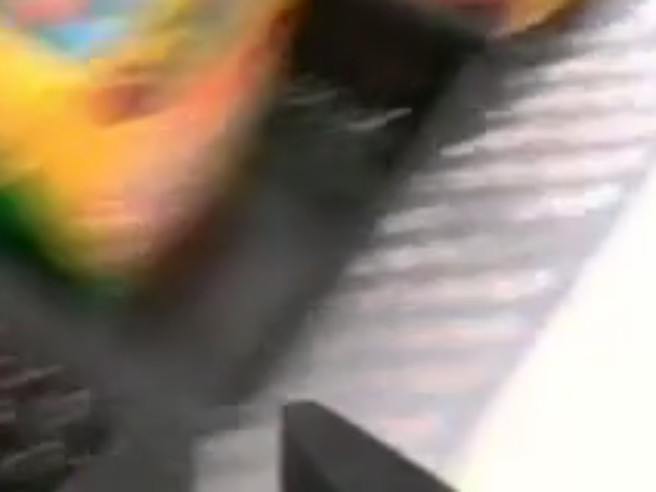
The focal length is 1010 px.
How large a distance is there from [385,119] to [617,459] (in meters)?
0.181

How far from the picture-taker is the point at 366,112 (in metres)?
0.272

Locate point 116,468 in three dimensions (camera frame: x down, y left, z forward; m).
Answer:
(0.019, 0.018, 0.085)

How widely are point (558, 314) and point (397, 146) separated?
171 mm

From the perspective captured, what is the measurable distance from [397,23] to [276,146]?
46 millimetres

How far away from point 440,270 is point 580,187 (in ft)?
0.242

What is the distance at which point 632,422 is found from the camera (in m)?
0.391

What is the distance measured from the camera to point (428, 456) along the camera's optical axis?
0.373 m

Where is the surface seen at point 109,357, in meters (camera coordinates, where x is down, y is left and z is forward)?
(0.022, 0.044, 0.197)

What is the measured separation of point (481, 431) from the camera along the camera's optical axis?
38.1cm

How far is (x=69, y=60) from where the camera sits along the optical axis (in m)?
0.162

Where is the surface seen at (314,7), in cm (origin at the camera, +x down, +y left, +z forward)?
(-5.9, 0.5, 25.3)

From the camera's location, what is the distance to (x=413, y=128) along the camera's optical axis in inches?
10.26

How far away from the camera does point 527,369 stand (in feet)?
1.301

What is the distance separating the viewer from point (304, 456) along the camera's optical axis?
0.299 ft

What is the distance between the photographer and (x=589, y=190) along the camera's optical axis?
1.453 feet
